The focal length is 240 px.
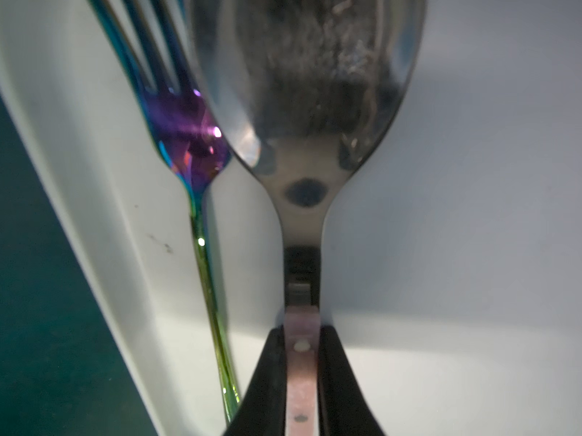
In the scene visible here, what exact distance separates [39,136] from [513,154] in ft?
0.436

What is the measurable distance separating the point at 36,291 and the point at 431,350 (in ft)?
0.542

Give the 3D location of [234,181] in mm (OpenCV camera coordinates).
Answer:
(-17, -11, 74)

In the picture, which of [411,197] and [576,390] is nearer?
[411,197]

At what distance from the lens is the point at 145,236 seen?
0.085 meters

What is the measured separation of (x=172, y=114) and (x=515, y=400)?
164 millimetres

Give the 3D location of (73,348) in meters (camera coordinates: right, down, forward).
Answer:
(-0.105, 0.059, 0.120)

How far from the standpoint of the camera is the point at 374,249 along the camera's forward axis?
8.1 centimetres

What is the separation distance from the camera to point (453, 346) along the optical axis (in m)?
0.095

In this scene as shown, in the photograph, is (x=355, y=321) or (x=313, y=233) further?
(x=355, y=321)

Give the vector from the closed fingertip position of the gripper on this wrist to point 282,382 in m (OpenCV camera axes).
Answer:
(-0.004, -0.004, -0.024)

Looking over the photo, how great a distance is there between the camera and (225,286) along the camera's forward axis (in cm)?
9.2

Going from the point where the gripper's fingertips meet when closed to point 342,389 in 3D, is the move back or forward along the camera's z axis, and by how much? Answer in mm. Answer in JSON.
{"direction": "back", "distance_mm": 31}

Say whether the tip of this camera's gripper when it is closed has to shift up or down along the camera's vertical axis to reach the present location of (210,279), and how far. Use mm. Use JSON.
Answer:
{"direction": "up", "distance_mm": 28}

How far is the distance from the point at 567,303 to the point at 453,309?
3.6 centimetres

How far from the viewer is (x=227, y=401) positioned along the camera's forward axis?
4.73 inches

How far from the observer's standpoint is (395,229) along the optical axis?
0.077 metres

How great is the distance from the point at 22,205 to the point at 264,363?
9.9 cm

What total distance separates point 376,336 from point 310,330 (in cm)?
3.2

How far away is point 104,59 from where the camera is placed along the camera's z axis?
0.061 m

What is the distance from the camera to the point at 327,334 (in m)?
0.089

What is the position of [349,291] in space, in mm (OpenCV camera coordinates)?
(21, 25, 89)

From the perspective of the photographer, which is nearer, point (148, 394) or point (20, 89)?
point (20, 89)

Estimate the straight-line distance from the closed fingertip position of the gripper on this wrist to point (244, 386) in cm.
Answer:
4.0

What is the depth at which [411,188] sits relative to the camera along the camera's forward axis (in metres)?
0.071
